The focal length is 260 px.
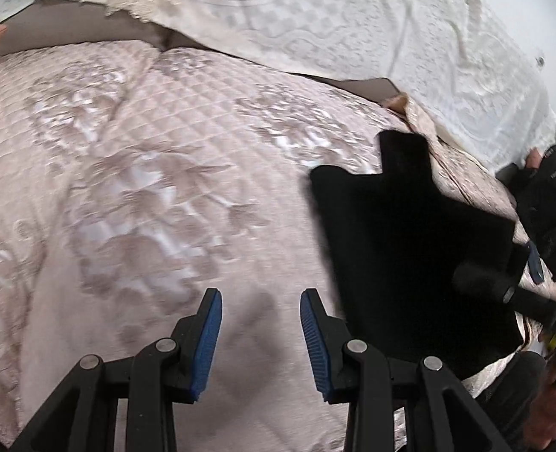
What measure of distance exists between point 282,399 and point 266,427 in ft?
0.058

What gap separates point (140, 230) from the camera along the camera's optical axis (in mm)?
148

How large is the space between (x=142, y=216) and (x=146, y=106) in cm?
17.3

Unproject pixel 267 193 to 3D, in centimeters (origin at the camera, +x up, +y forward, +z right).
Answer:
(2.6, 20.8, -0.8)

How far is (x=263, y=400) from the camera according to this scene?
4.39 inches

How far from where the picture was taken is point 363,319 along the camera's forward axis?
157 millimetres

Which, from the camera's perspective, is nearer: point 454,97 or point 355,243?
point 355,243

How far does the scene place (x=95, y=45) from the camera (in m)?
0.321

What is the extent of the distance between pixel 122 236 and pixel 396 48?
631mm

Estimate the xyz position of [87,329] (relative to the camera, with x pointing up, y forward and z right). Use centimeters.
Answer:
(-5.3, 10.0, -9.6)

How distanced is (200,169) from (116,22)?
0.436m

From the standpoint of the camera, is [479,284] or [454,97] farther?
[454,97]

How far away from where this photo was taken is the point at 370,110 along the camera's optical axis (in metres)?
0.480

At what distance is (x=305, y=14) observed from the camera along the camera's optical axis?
15.28 inches

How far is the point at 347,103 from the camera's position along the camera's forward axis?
45.0 centimetres

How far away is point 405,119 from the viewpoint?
54.0cm

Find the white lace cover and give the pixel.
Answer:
(349, 19)

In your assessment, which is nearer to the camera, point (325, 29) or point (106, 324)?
point (106, 324)

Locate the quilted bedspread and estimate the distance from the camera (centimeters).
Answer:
(128, 190), 16.5 centimeters
